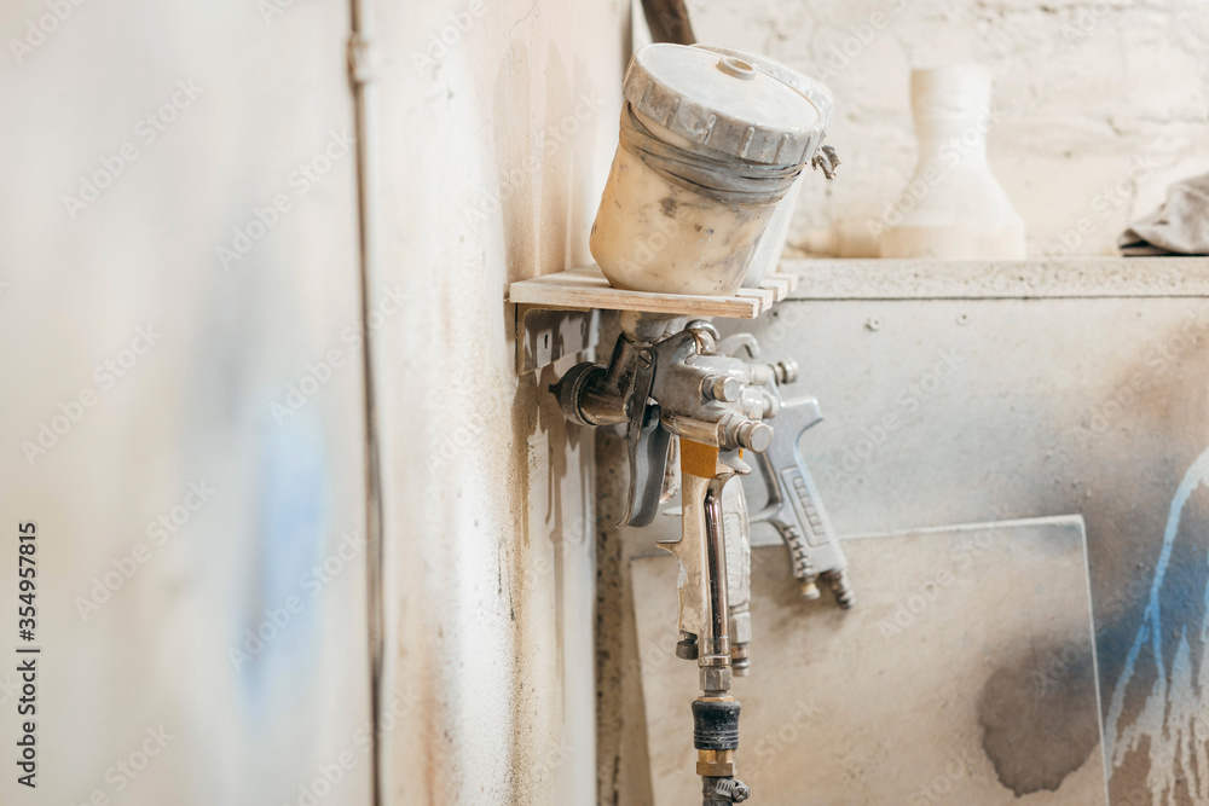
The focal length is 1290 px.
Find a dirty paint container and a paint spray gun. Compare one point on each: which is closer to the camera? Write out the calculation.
Dirty paint container: pixel (703, 167), depth ~ 58.0 cm
Paint spray gun: pixel (794, 481), depth ~ 83.3 cm
Depths: 58.0 < 83.3
Answer: dirty paint container
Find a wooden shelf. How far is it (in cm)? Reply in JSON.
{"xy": [622, 300], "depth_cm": 60.8}
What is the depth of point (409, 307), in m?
0.545
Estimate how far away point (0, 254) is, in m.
0.496
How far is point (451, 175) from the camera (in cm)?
55.9
